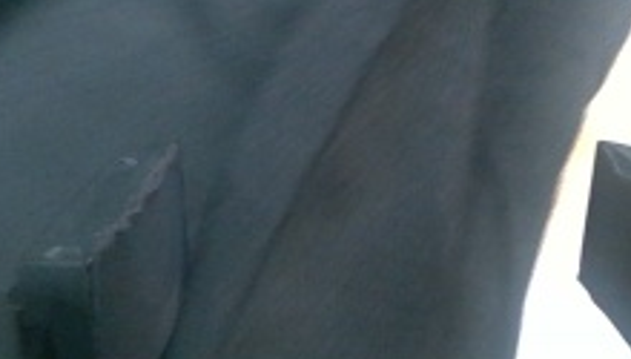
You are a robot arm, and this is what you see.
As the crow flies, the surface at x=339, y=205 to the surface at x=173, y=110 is 2.6 inches.
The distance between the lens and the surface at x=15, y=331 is 2.6 inches.
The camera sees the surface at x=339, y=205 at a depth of 5.8 inches.
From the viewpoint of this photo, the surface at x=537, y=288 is 6.8 inches away.
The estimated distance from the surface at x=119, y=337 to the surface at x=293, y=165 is 2.8 inches.
